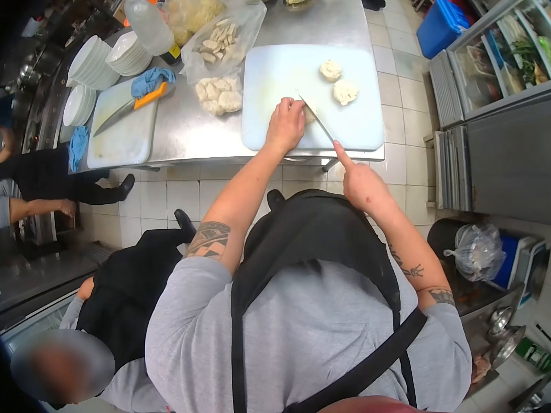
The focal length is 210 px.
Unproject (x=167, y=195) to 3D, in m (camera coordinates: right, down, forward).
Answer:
(-0.814, -0.079, 1.443)

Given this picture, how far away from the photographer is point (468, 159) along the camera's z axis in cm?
78.3

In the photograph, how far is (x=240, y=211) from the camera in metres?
0.36

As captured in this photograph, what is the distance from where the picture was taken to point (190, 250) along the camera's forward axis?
291mm

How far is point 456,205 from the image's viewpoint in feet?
3.08

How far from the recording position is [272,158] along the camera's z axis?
0.47 meters

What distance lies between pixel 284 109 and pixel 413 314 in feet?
1.59

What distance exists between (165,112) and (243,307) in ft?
2.10

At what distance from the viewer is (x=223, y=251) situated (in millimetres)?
293

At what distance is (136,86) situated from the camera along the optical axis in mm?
519

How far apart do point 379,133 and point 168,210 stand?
1.45 metres

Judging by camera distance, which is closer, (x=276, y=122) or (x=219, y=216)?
(x=219, y=216)

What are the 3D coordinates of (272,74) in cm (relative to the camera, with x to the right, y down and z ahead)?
(-1.6, -36.9, 51.1)

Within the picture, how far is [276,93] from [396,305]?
1.797 feet

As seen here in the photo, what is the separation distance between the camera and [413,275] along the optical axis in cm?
31.8

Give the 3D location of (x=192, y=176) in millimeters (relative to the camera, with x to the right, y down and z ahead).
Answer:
(-603, -214, 1439)

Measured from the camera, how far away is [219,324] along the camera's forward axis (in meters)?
0.17

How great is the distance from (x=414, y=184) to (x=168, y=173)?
1778mm

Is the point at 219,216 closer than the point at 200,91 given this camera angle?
Yes

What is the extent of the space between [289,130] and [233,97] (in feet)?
0.65
